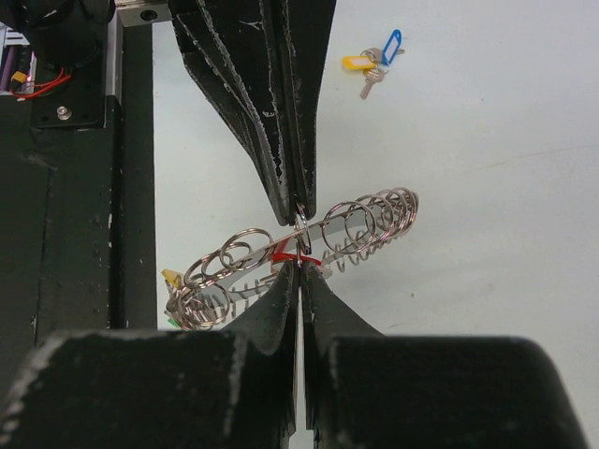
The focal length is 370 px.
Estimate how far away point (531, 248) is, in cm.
40.1
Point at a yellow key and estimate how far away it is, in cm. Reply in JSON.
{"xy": [354, 63], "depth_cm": 45.2}
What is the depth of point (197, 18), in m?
0.130
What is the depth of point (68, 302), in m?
0.331
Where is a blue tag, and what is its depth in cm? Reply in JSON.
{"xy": [389, 51], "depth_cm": 46.6}
